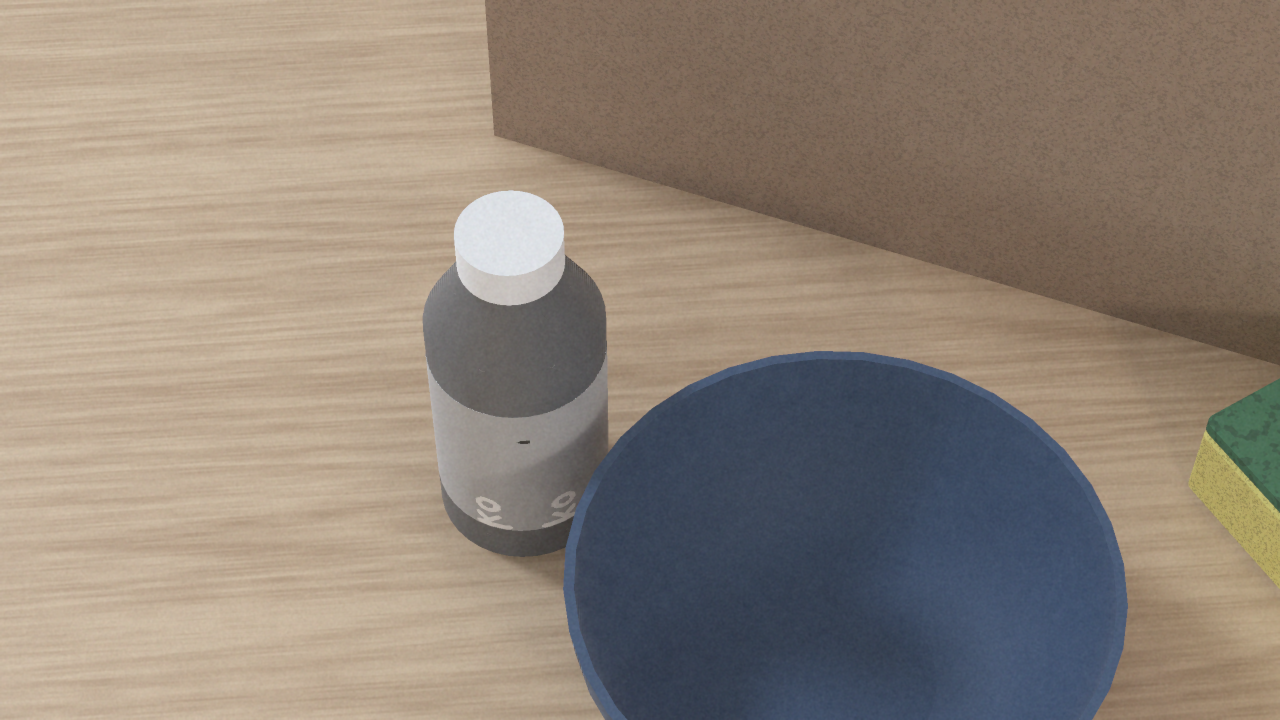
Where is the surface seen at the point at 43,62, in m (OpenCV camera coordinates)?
(-0.212, -0.106, 0.886)

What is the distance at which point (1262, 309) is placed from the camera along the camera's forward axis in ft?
2.590

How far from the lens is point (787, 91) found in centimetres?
79.2

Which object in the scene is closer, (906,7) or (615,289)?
(906,7)

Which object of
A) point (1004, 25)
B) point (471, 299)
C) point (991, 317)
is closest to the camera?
point (471, 299)

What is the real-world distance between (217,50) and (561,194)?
141 millimetres

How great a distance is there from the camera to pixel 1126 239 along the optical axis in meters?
0.788

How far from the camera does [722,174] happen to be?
0.836 meters

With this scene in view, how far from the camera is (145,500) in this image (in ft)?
2.545

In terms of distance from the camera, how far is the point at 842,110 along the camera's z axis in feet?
2.591

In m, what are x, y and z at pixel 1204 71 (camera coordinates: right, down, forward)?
(0.163, -0.083, 0.720)

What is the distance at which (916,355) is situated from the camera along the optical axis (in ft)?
2.655

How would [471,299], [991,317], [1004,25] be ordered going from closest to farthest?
[471,299] < [1004,25] < [991,317]

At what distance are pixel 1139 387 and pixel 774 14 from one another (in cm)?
17.0

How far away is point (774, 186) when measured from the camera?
0.831 metres

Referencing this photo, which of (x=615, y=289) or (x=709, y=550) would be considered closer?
(x=709, y=550)

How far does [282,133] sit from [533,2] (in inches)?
4.53

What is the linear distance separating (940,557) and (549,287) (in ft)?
0.511

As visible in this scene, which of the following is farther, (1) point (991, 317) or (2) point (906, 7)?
(1) point (991, 317)

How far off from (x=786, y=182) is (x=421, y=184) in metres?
0.126

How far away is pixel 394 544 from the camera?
76.6 centimetres

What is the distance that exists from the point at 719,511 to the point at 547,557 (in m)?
0.056

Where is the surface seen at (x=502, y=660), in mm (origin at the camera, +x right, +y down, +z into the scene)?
(-41, 90, 742)
